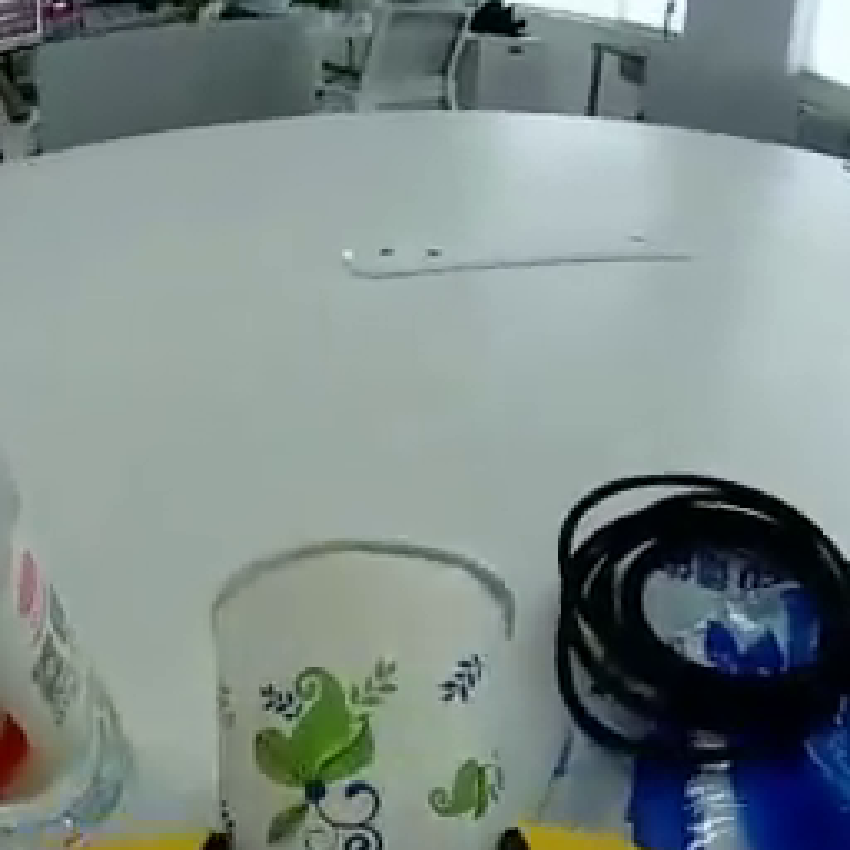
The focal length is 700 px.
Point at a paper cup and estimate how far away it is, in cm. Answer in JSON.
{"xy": [363, 649], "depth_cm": 11.5}
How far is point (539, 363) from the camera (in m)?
0.37
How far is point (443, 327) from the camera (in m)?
0.39
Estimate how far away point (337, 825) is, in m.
0.10
